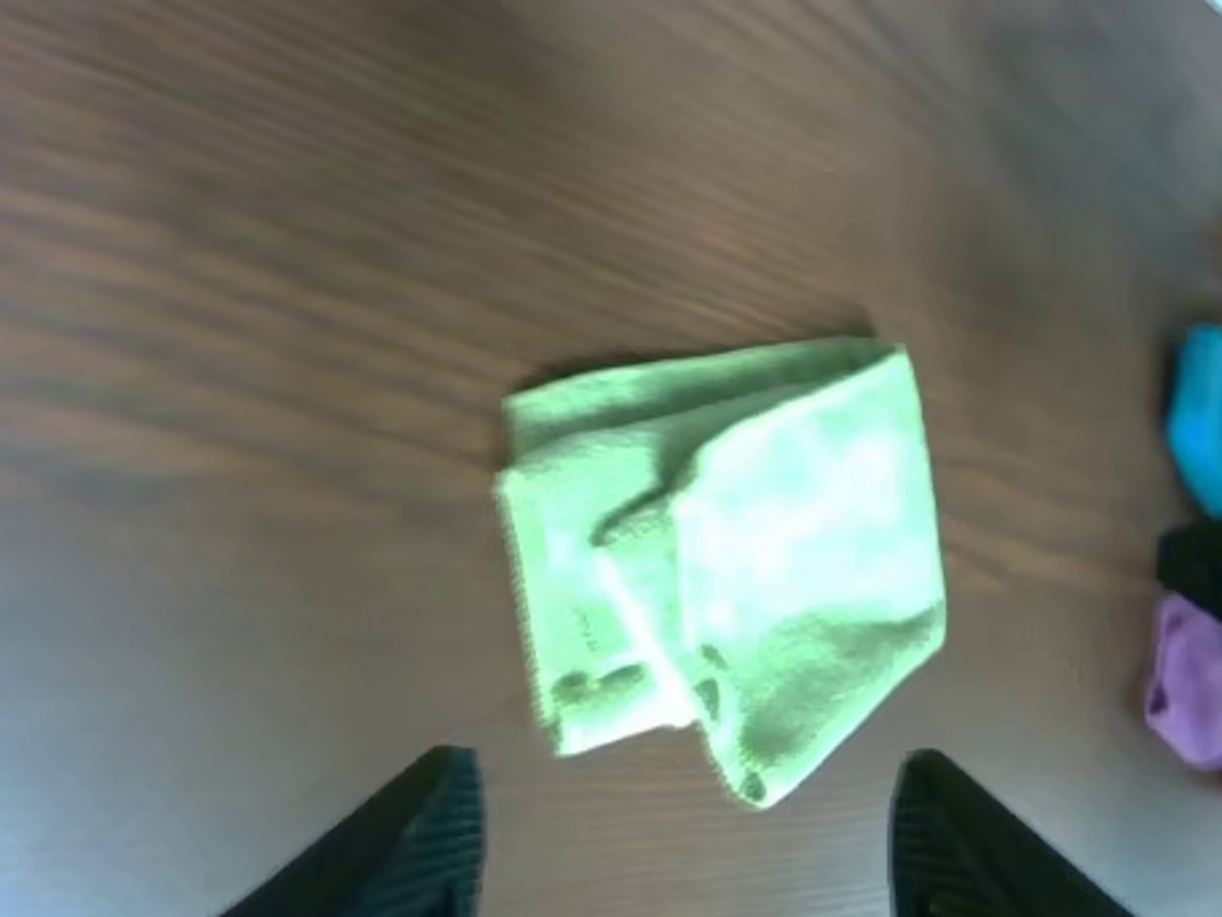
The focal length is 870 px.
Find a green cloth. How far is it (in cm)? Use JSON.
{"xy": [716, 492], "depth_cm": 27.0}
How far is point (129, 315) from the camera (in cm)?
21.3
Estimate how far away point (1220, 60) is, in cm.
52.4
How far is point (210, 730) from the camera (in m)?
0.224
